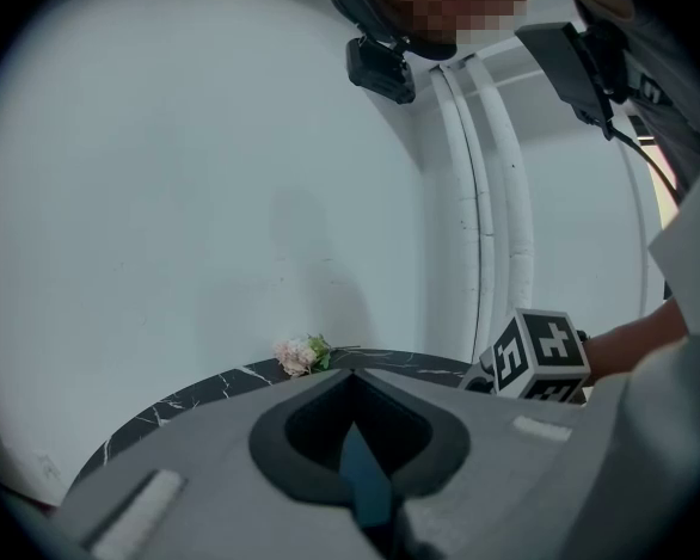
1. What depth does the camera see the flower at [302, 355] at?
395 mm
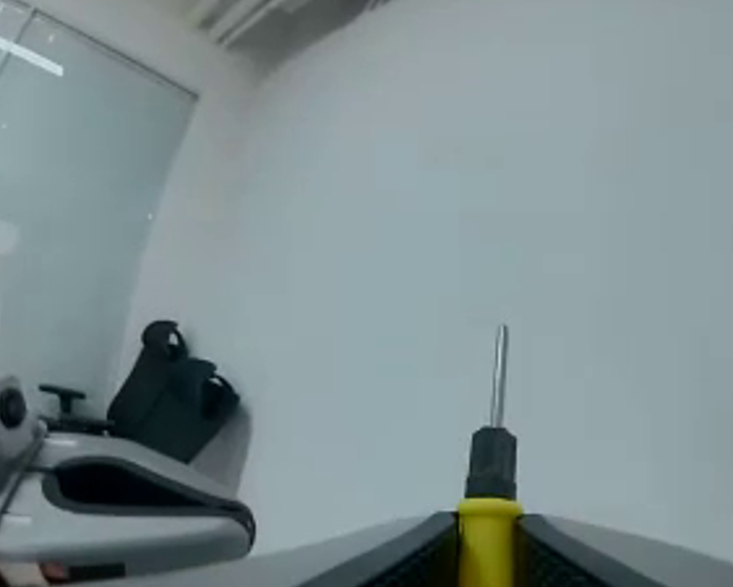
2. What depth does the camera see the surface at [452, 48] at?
1146 mm
